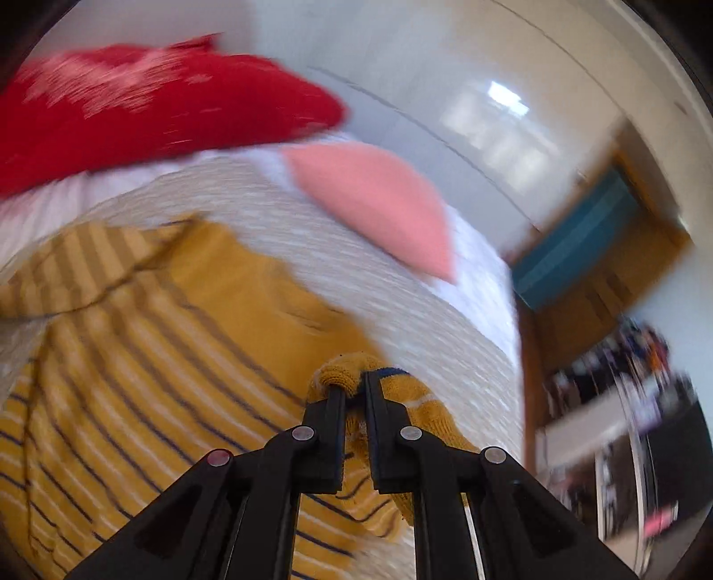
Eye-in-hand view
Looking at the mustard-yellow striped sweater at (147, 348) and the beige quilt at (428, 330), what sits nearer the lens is the mustard-yellow striped sweater.
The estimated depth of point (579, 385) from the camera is 169.4 cm.
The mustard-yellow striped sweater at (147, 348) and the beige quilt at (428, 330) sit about 42.2 cm from each other.
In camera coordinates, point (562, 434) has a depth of 127.7 cm.
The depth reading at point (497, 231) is 204.8 cm.
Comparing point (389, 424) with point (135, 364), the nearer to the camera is point (389, 424).
